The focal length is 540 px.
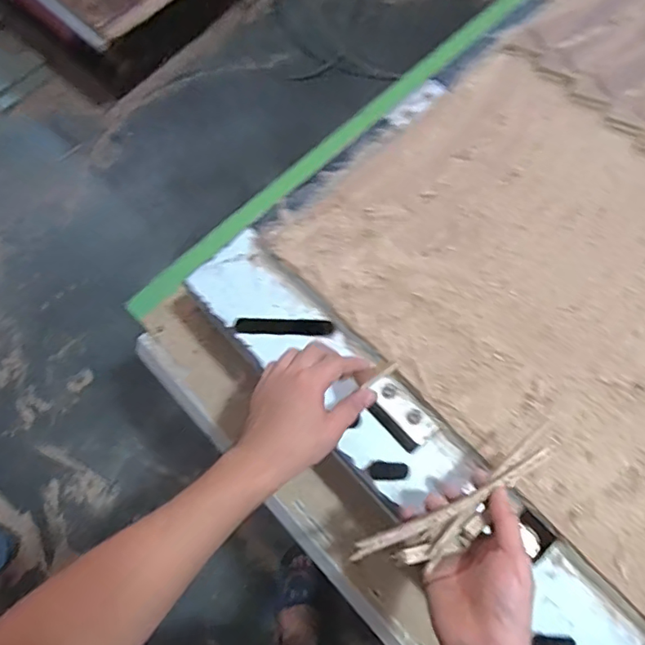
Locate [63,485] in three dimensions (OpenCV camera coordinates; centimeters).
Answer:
(-69.3, 43.6, 144.0)

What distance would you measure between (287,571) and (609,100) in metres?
1.216

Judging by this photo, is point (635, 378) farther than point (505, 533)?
Yes

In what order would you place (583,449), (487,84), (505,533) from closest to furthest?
(505,533)
(583,449)
(487,84)

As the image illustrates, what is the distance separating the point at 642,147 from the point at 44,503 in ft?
5.031

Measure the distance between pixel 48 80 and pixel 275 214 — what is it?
1567 mm

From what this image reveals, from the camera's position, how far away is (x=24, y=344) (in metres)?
1.586

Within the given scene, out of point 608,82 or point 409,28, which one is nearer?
point 608,82

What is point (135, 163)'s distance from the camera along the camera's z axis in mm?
1865

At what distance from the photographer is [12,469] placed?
1.483 m

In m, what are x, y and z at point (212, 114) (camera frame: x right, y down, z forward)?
(-0.393, -0.743, 1.926)

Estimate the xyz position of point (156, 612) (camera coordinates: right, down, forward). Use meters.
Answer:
(-0.139, 0.244, 0.452)

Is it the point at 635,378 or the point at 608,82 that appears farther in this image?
the point at 608,82

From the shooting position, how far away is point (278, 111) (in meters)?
1.957

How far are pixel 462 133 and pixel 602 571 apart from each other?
0.555 metres

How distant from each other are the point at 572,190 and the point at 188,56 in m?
1.628

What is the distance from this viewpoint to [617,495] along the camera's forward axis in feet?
1.929

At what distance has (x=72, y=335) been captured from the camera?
1.588 meters

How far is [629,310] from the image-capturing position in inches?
25.61

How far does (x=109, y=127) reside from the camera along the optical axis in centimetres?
179.2

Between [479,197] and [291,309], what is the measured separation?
0.280m

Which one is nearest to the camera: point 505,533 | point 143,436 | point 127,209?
point 505,533

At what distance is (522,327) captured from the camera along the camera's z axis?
0.650m
